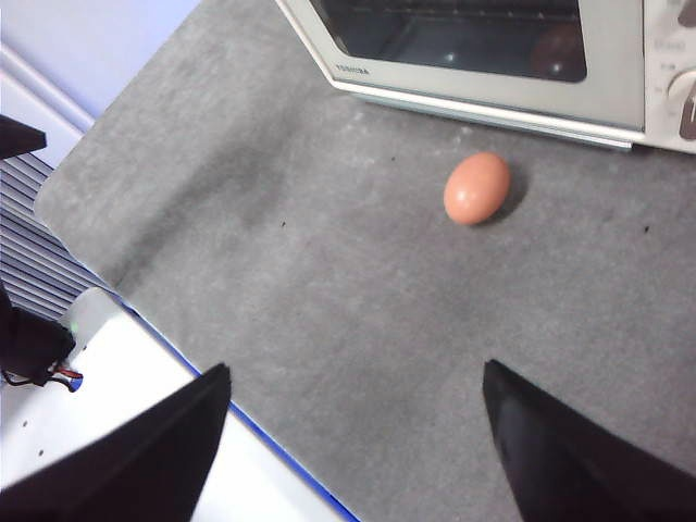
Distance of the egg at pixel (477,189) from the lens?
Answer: 35.0 cm
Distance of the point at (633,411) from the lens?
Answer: 27.1 cm
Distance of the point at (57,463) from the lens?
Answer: 7.8 cm
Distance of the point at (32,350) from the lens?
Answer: 49.1 cm
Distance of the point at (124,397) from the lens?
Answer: 46.3 cm
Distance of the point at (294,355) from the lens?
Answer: 39.1 cm
